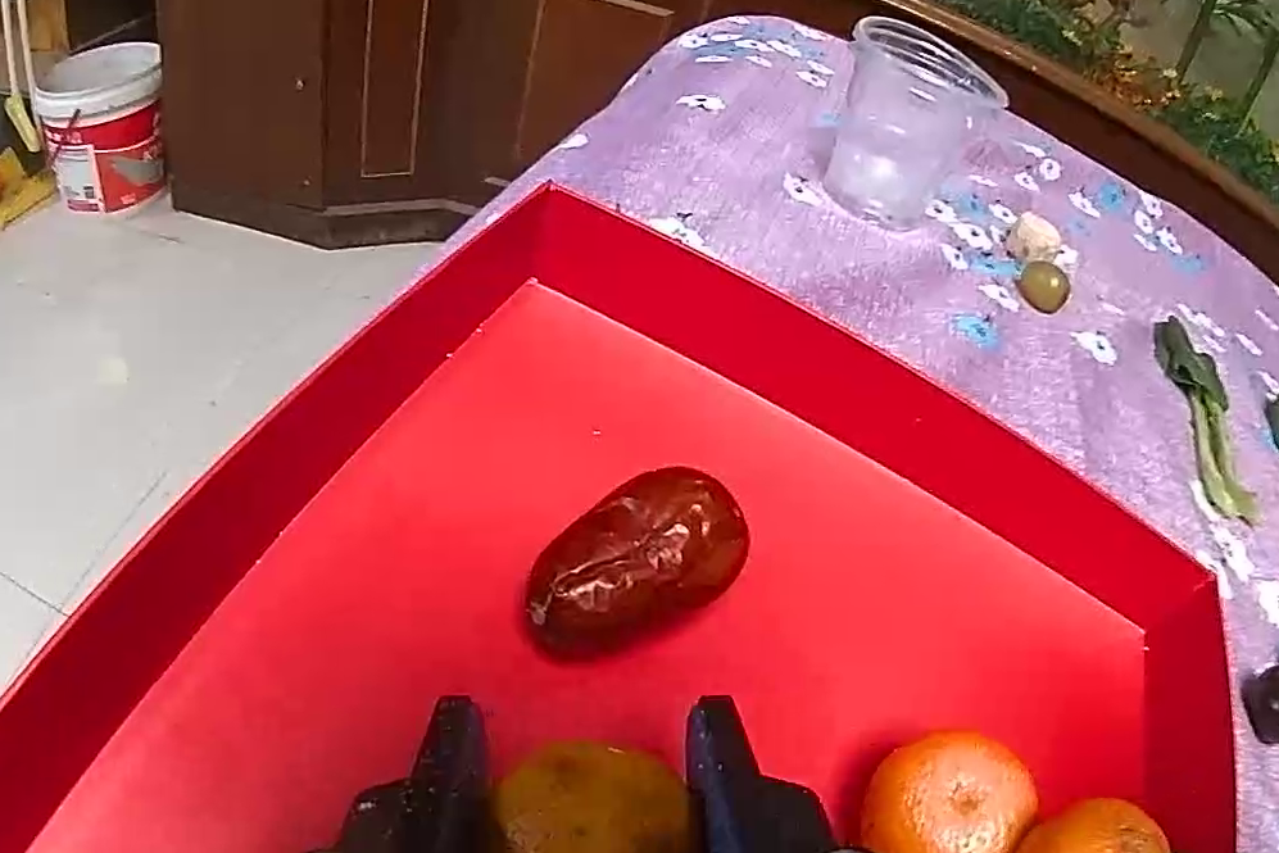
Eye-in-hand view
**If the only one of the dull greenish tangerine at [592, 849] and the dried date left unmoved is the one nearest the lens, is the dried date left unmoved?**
no

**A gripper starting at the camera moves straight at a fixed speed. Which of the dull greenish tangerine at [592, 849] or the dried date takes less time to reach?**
the dull greenish tangerine

